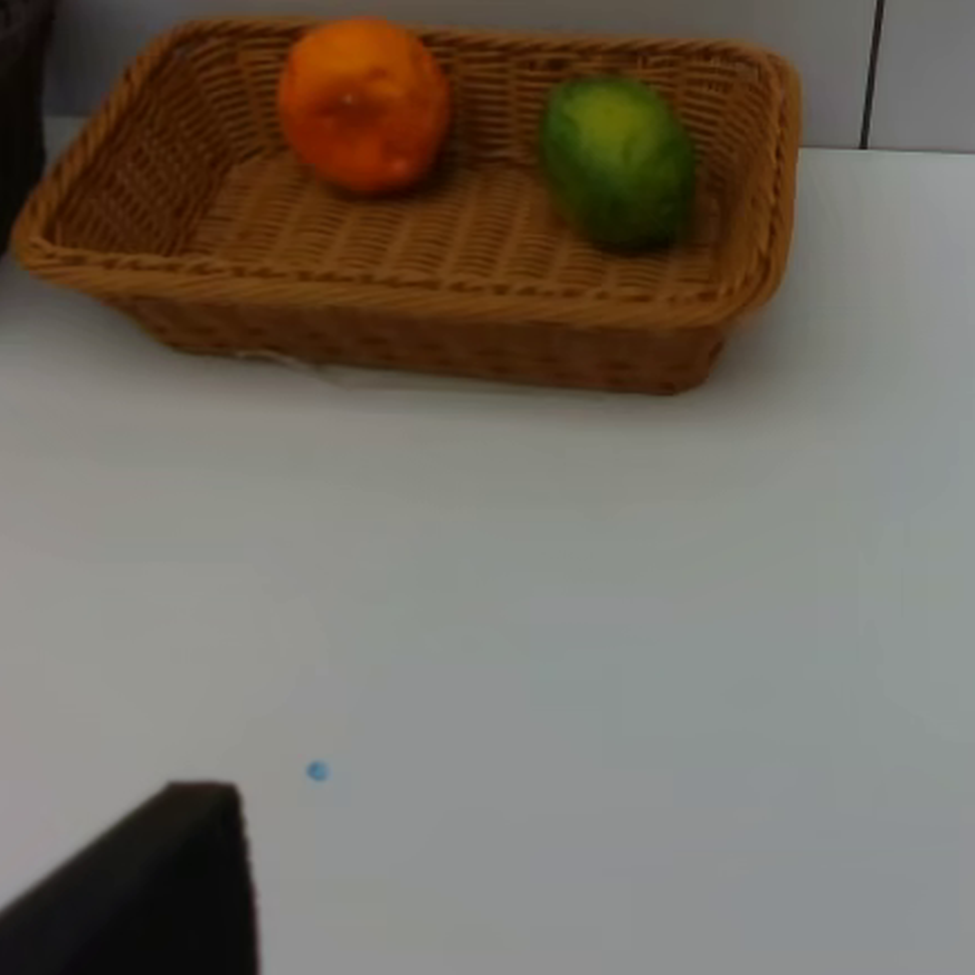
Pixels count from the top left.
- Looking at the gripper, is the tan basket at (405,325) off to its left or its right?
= left
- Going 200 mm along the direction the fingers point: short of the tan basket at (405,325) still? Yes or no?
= Yes.
